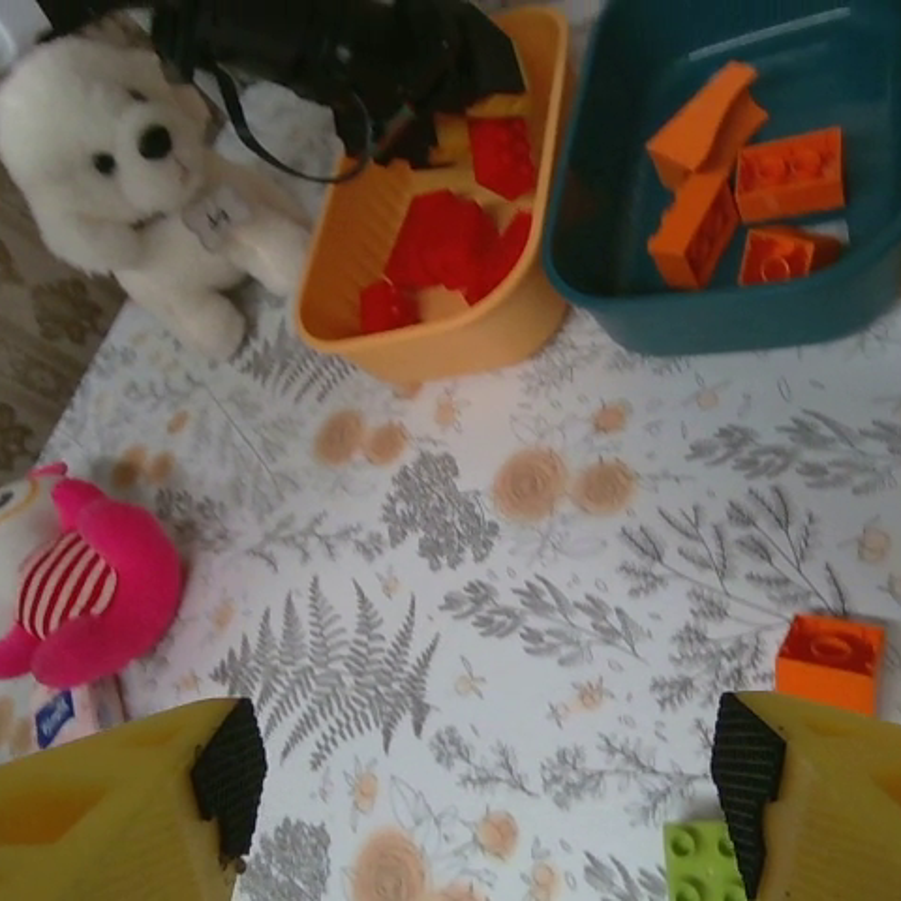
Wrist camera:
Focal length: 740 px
Query: If the robot collected items in top-down order as shown in the photo, which of the lime green lego near x=702, y=868 or the orange brick near x=689, y=243 would be collected later?
Result: the lime green lego
Query: Would a small rightward shift of the gripper, as seen by the wrist camera, take it away from or toward the orange brick near x=689, y=243?
Result: toward
